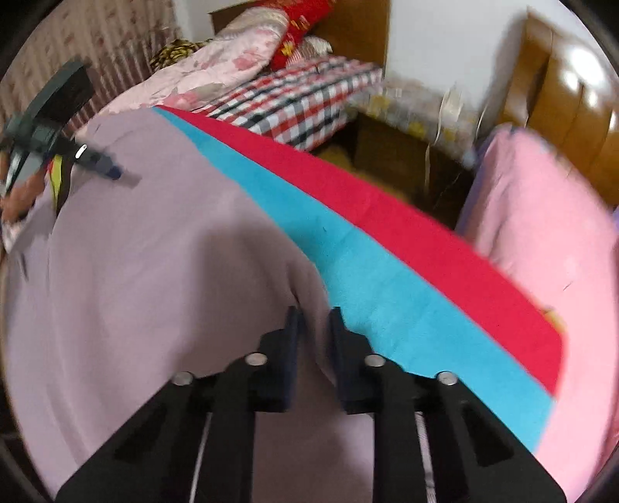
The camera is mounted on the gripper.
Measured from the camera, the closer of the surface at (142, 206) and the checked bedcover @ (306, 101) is the surface at (142, 206).
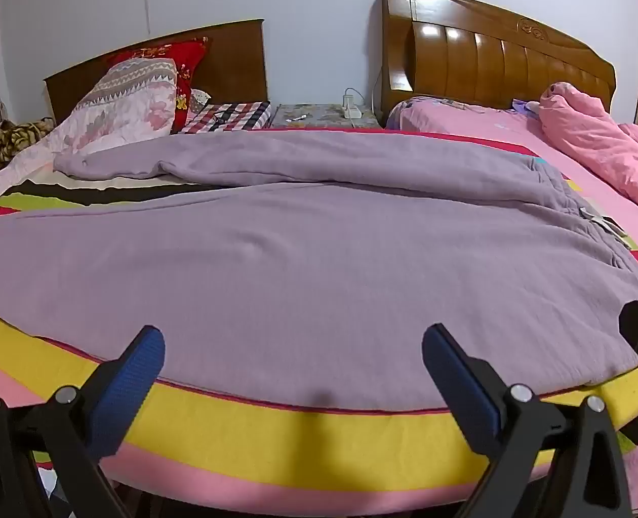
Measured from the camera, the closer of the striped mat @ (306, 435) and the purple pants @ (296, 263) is the striped mat.
